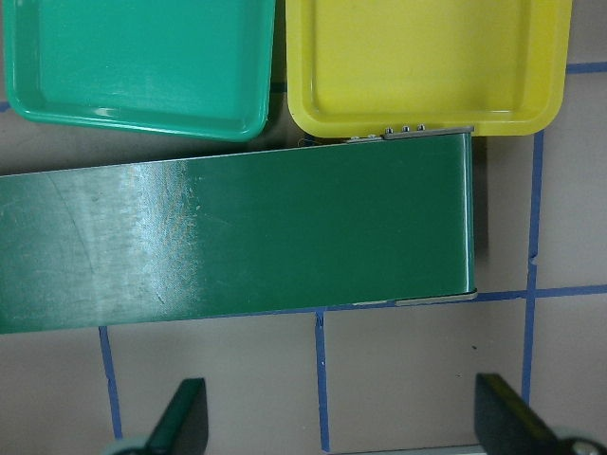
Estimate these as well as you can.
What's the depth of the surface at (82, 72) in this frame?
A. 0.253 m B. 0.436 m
B.
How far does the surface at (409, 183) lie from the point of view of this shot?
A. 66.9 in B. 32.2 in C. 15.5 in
C.
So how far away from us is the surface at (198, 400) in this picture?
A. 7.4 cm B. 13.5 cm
B.
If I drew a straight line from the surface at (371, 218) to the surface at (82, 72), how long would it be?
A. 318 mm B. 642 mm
A.
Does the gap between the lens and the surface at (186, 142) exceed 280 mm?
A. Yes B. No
A.
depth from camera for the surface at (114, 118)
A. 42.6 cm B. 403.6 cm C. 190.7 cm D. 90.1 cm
A.
